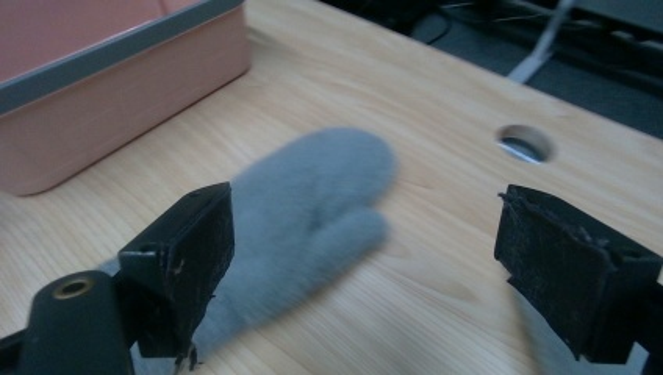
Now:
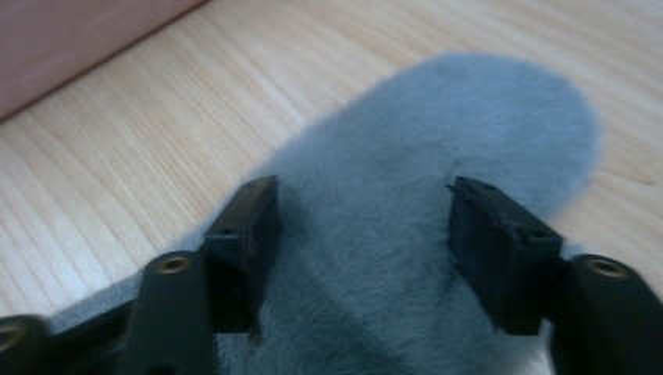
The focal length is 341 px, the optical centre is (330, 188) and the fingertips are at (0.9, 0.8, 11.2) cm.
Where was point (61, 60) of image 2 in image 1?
[116, 138]
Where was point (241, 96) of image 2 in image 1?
[218, 153]
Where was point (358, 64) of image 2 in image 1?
[284, 135]
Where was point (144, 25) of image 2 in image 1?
[161, 117]
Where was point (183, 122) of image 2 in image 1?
[185, 168]
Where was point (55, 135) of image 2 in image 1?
[111, 178]
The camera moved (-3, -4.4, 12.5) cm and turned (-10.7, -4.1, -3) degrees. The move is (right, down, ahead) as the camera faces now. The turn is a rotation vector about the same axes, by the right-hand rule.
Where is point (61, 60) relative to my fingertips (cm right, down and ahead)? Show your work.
In image 1: (116, 138)
Lens distortion: small
Without the rotation = (116, 138) rotated by (10.7, 4.1, 3) degrees = (144, 63)
Parallax in x = 144 - 61 = 83 px
Pixels from centre = 144 - 330 = -186 px
Depth = (focal length * move right - pixels from centre * move ahead) / parallax = (341 * (-3) - (-186) * 12.5) / 83 = (-1023 - (-2325)) / 83 = 1302 / 83 = 15.7 cm
Right of the camera ≈ -12.5 cm
Down from the camera ≈ -6.0 cm
Offset = (right, down, depth) - fingertips = (-12.5, -6.0, 15.7) - (0.9, 0.8, 11.2) = (-13.4, -6.8, 4.5) cm
If I closed now, would that point be between the fingertips? no
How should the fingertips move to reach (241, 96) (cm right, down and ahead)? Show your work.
In image 1: (218, 153)
Lens distortion: small, but there's too little parallax to triangulate reliably
Depth ≈ 16.3 cm
Right of the camera = (x - centre x) * depth / focal length = (241 - 330) * 16.3 / 341 = -4.3 cm
Down from the camera = (y - centre y) * depth / focal length = (96 - 188) * 16.3 / 341 = -4.4 cm
Offset = (right, down, depth) - fingertips = (-4.3, -4.4, 16.3) - (0.9, 0.8, 11.2) = (-5.2, -5.2, 5.1) cm
If I closed now, would that point be between the fingertips? no
